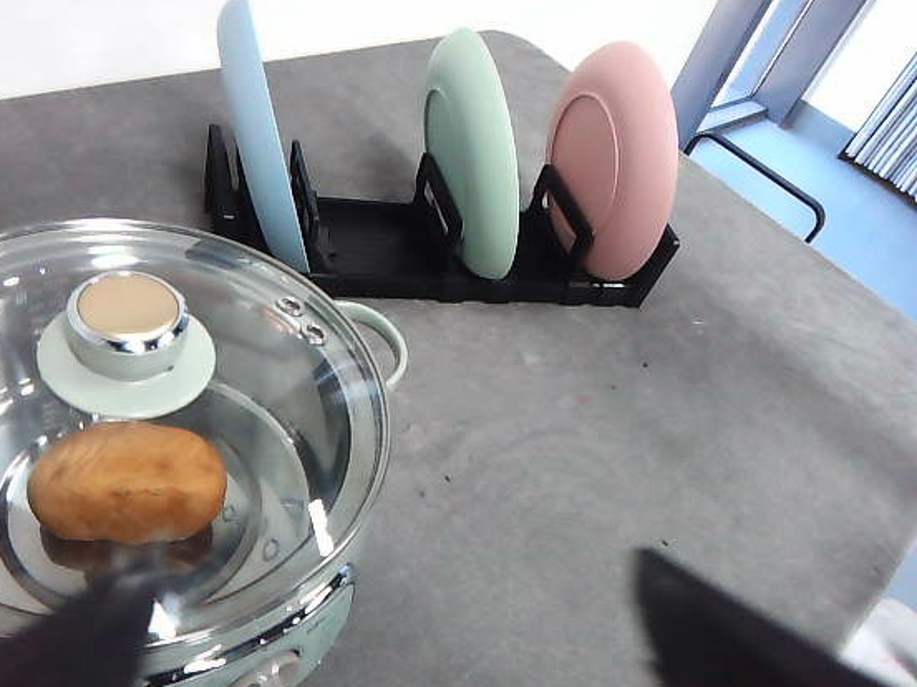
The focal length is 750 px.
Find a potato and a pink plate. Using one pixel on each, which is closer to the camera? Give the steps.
Potato: pixel (118, 482), depth ≈ 36.2 cm
Pink plate: pixel (612, 135), depth ≈ 61.0 cm
Depths: 36.2 < 61.0
Closer: potato
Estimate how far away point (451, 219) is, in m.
0.635
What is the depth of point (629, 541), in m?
0.544
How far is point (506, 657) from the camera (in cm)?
46.1
